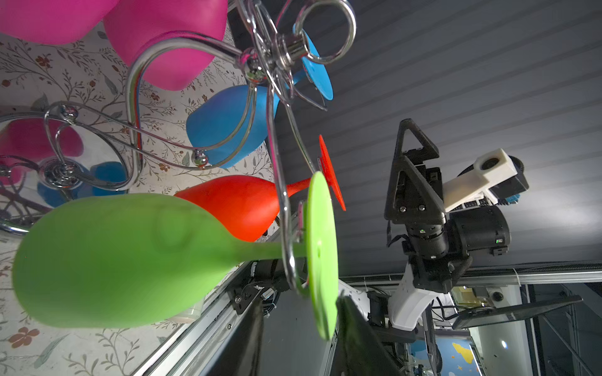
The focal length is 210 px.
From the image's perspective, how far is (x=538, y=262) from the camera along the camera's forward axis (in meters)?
0.592

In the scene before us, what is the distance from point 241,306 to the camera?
0.470 m

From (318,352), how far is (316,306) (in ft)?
2.800

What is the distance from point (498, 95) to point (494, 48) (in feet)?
0.345

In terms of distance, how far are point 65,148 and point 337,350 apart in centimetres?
99.6

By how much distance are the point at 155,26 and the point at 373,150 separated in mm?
608

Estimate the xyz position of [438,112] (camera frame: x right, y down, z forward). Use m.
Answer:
(0.382, -0.198, 0.587)

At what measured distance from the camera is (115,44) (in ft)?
0.630

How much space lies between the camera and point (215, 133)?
24.9 cm

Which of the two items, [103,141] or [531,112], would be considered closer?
[103,141]

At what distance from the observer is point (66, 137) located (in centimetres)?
26.7

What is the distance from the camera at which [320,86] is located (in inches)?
8.47

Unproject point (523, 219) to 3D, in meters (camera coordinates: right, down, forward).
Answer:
(0.610, 0.080, 0.579)

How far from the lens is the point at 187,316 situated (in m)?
0.290

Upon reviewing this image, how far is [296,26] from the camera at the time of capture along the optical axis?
120 mm

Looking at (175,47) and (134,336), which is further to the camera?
(134,336)

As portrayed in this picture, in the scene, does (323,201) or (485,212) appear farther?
(485,212)
